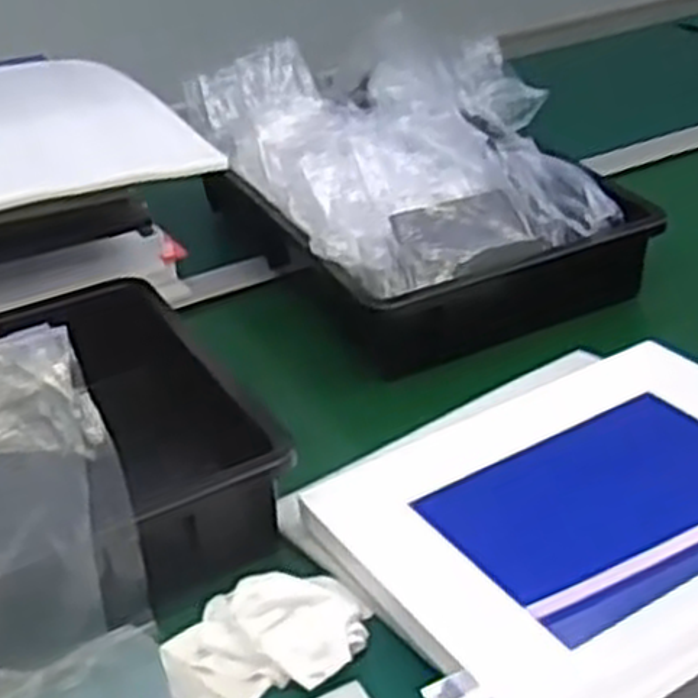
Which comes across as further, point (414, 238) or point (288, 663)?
point (414, 238)

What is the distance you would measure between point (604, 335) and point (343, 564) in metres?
0.369

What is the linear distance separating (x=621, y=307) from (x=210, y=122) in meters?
0.429

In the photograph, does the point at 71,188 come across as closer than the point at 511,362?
Yes

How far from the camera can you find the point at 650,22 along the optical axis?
5.489 ft

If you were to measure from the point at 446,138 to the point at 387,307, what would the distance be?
17.9cm

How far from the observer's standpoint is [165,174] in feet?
2.625

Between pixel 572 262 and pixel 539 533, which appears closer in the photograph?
pixel 539 533

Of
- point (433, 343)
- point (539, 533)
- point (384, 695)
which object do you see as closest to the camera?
point (384, 695)

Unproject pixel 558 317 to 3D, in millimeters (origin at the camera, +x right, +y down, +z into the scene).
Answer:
(172, -26, 895)

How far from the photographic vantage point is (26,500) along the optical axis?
1.951ft

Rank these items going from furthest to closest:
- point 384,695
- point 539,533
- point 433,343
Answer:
point 433,343, point 539,533, point 384,695

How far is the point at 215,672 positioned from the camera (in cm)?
61.2

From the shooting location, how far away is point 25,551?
23.50 inches

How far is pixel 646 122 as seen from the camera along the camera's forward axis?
178.9 centimetres

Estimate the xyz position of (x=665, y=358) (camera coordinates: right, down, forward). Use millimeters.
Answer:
(224, 6, 773)

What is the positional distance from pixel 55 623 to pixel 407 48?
27.53 inches

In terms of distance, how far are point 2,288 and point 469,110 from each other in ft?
1.553

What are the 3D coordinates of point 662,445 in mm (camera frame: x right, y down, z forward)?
(209, 64, 732)

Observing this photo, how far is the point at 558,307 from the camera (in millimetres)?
893

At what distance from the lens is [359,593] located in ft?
2.124

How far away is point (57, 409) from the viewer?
60.6 centimetres

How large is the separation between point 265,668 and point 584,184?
0.489 m
